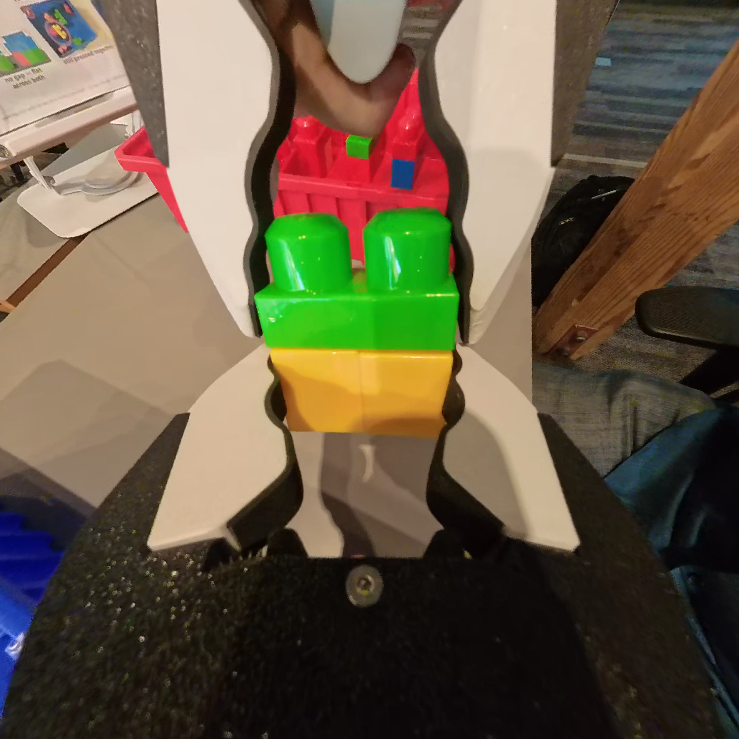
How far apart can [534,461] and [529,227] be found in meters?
0.06

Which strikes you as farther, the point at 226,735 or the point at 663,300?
the point at 663,300

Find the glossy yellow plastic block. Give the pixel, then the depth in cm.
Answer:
[361,393], 11.4 cm

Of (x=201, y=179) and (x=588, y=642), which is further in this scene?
(x=201, y=179)

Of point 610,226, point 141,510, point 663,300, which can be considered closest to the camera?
point 141,510

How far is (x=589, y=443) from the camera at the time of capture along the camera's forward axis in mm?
426

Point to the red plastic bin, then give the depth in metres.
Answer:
[360, 188], 0.293 metres

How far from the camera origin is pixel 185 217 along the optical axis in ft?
0.29

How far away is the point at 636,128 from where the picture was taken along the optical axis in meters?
2.05

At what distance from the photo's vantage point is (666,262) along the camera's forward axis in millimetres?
799

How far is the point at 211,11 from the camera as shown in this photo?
68 millimetres

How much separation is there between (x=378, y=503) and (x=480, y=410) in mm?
194

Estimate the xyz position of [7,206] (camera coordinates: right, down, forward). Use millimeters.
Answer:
(-532, -240, 455)

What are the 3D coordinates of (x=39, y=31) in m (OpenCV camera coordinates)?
(-0.326, -0.334, 0.307)

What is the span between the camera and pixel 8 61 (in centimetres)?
29.9

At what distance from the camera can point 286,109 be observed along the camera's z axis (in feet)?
0.28

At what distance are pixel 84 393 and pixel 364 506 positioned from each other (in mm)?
297

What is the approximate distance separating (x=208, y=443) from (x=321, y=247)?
6.3cm

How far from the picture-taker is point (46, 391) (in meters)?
0.31
